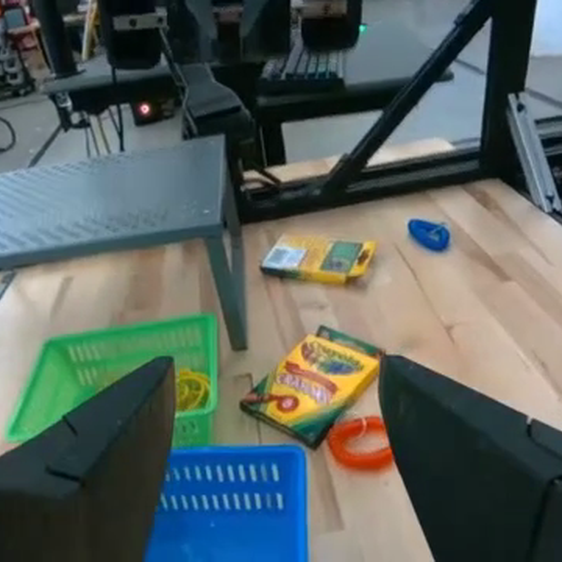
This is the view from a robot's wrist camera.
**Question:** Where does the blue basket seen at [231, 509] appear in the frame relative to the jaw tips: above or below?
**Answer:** In the frame, the blue basket seen at [231, 509] is below the jaw tips.

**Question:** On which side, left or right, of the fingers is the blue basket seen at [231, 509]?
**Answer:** It's left for the blue basket seen at [231, 509].

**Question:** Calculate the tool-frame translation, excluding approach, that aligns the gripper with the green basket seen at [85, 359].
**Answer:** The gripper should go 14.3 centimeters to the left and 15.9 centimeters down.

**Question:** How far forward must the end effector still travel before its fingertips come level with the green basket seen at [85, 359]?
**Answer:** 30.1 centimeters from the fingertips.

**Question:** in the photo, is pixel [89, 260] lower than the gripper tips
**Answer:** No.

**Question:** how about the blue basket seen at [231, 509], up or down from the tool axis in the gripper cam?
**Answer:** Camera frame says down.

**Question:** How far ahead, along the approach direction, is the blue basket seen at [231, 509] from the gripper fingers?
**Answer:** Approx. 16.5 centimeters.

